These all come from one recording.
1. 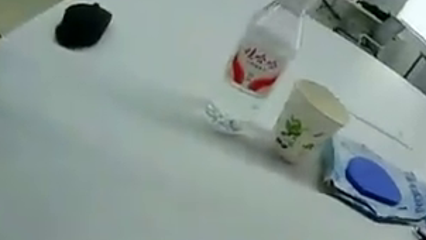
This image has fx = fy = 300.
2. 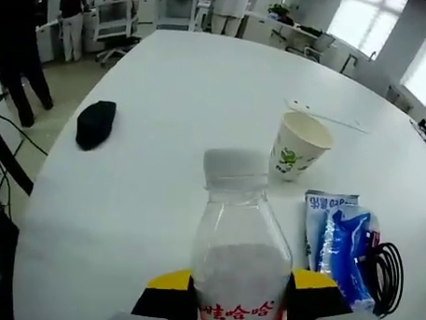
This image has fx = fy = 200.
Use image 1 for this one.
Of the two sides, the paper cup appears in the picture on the right.
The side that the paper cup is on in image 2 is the right.
